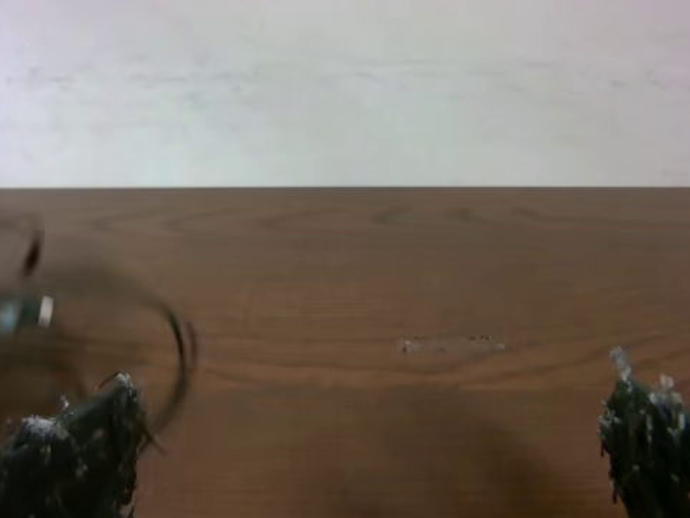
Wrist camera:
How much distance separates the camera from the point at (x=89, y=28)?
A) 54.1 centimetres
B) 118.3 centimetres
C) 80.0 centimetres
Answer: A
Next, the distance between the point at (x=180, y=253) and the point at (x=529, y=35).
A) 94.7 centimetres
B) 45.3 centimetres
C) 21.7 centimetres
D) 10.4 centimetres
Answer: B
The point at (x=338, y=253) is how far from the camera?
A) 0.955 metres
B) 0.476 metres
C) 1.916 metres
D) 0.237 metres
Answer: B
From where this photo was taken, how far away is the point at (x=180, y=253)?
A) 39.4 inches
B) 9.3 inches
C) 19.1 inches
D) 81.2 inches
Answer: C
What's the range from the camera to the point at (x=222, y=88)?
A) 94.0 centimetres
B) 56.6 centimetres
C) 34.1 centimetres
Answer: B
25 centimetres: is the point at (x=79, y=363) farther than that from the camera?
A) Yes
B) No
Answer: A
